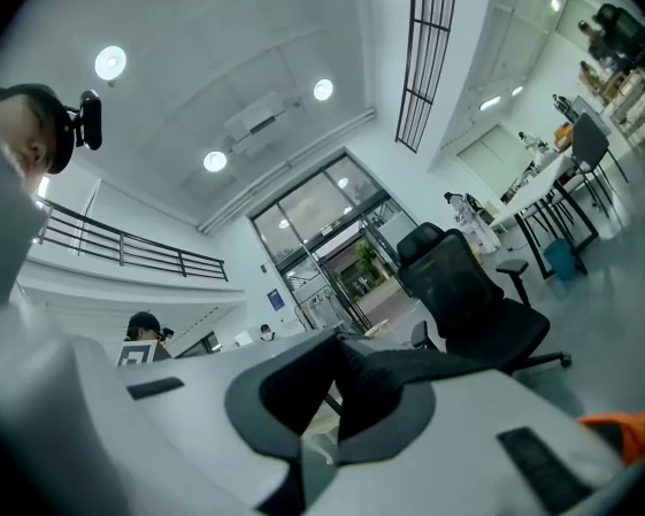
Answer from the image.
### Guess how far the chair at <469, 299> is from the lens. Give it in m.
0.86m

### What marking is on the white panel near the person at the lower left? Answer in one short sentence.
It has a blocky, dark square marking on it.

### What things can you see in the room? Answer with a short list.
People, chairs, tables, a doorway, ceiling lights, railings

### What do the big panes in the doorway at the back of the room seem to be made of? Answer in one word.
Glass

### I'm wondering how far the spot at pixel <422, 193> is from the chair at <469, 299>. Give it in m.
3.67m

